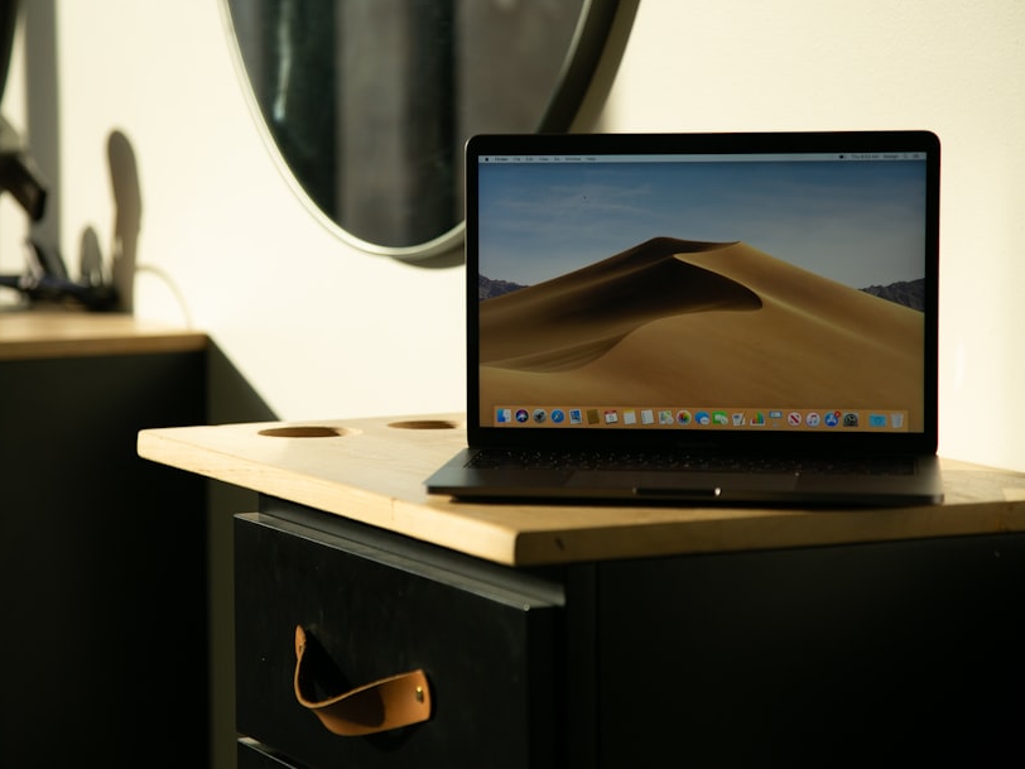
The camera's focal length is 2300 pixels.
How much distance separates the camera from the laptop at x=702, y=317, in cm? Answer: 147.7 cm
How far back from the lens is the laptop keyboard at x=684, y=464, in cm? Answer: 144.2 cm
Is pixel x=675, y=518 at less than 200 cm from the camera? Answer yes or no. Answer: yes
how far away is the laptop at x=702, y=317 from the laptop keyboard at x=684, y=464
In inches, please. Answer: 3.9 in
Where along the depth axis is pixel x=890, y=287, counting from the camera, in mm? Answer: 1446 mm
